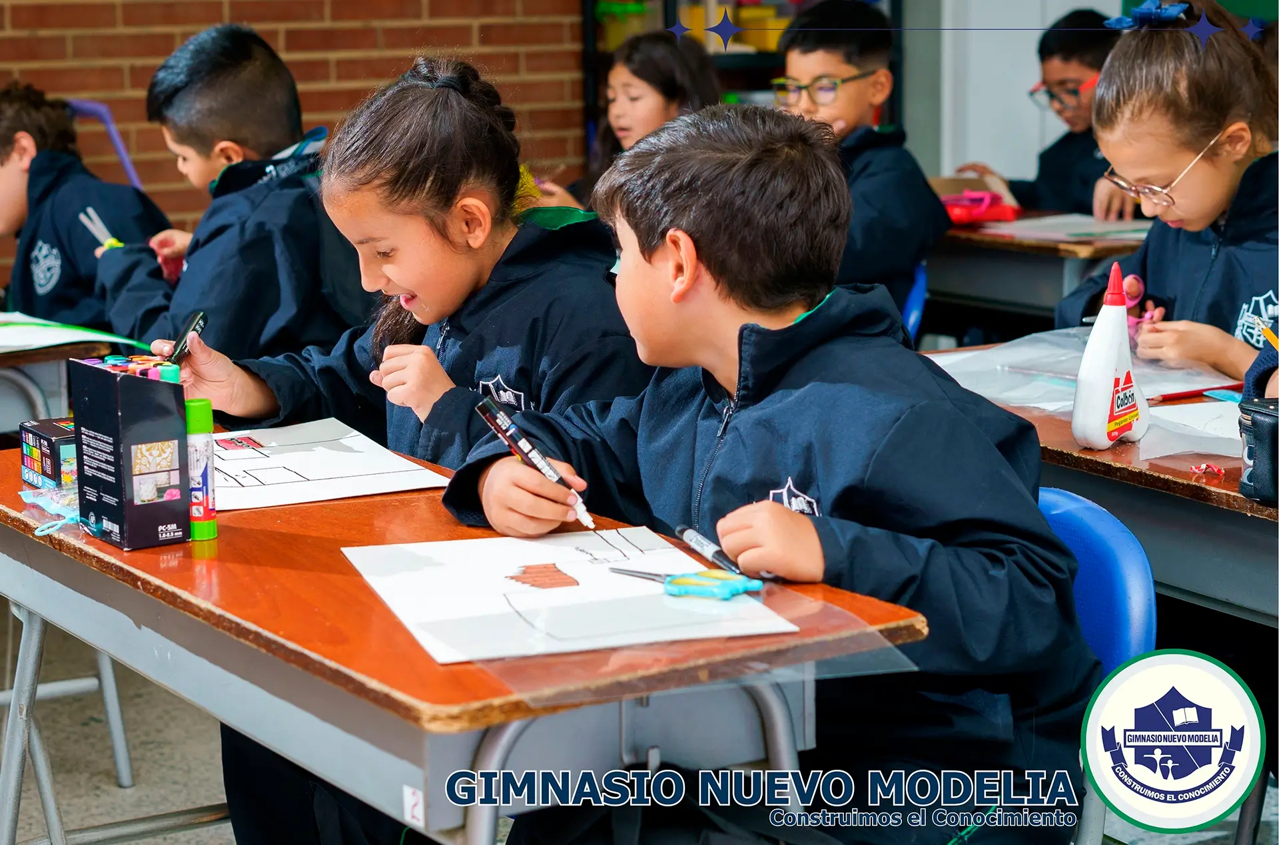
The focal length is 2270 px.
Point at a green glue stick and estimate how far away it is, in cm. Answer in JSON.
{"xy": [201, 468], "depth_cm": 180.4}
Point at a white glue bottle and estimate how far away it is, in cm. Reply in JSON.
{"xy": [1108, 379], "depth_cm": 224.1}
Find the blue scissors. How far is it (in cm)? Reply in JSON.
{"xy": [701, 583], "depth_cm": 164.0}
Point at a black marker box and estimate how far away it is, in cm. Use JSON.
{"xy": [130, 457], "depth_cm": 176.4}
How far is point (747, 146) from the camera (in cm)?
190.9
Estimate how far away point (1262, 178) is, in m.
2.745
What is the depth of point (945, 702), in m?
1.772
